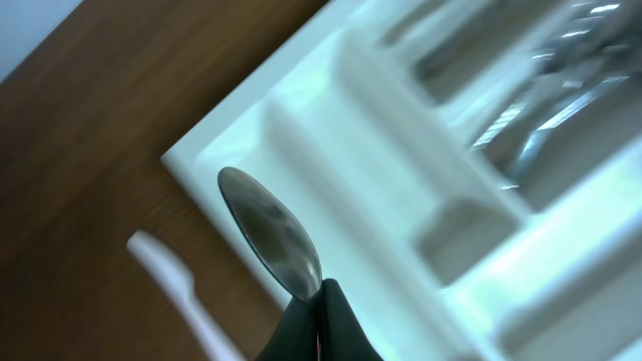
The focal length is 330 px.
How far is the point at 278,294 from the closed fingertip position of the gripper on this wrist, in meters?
0.219

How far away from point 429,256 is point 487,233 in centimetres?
5.0

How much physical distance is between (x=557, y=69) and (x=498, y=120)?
63 mm

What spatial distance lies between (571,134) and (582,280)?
0.392 feet

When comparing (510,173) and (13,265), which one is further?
(13,265)

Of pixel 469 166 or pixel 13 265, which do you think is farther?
pixel 13 265

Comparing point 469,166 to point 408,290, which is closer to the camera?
point 469,166

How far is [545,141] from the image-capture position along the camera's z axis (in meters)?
0.267

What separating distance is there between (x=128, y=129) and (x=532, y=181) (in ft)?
1.215

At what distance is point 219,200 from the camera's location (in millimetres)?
261

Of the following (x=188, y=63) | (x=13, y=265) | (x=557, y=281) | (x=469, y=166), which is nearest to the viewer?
(x=469, y=166)

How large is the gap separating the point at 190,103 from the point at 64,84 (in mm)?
141

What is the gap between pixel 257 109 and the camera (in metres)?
0.265

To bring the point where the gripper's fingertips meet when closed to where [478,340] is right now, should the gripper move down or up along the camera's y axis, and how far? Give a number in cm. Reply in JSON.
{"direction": "down", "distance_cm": 8.2}

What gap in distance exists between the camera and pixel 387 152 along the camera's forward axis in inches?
11.35

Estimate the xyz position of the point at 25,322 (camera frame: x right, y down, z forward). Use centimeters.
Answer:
(-30.7, 14.5, 33.3)

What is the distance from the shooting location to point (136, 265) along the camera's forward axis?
31.8 cm

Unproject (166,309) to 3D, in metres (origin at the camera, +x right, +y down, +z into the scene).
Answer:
(-0.152, 0.124, 0.313)

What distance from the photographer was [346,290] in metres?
0.291

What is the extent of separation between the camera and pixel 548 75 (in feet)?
0.880

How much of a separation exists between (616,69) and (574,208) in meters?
0.115

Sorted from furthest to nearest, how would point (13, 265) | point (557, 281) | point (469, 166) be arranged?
point (13, 265)
point (557, 281)
point (469, 166)

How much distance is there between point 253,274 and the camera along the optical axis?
0.302m

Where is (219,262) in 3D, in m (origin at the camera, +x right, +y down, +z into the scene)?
(-0.098, 0.076, 0.307)

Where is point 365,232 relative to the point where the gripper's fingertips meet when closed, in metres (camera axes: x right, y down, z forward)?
(0.039, 0.011, 0.194)

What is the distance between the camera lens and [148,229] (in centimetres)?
31.7

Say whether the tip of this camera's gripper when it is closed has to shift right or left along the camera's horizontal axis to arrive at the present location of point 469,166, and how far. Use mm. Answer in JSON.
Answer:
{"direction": "right", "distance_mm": 111}
